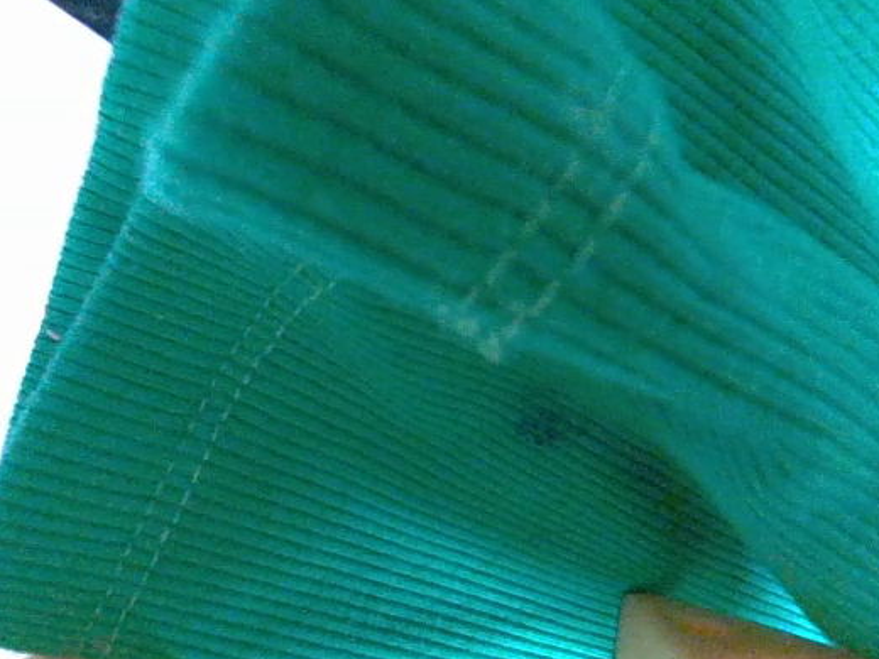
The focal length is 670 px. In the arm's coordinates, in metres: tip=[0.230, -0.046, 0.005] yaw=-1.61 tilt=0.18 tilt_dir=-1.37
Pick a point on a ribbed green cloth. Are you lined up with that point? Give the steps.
Ribbed green cloth: at (360, 326)
Where the gripper would land: (437, 625)
Offset right in the picture: about -0.009 m
Offset up in the picture: about 0.047 m
Picture right, in the arm's axes = (cos(yaw), sin(yaw)) = (cos(-1.61), sin(-1.61)) = (-0.039, -0.999)
Picture up, in the arm's axes = (-sin(yaw), cos(yaw)) = (0.999, -0.039)
Move = offset right * picture right + offset up * picture up = -0.009 * (-0.039, -0.999) + 0.047 * (0.999, -0.039) = (0.047, 0.007) m
Target = tip + move = (0.230, -0.046) + (0.047, 0.007) = (0.277, -0.039) m
Distance to move = sqrt(0.047^2 + 0.007^2) = 0.048 m
Lined up (within 0.02 m)? 0.048 >= 0.02, so no
